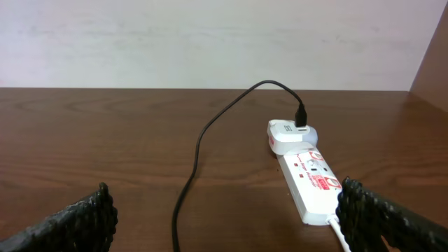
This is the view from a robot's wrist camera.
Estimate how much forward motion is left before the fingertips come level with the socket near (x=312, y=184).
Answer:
Around 6.6 inches
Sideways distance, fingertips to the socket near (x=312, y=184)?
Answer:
Right by 4.7 inches
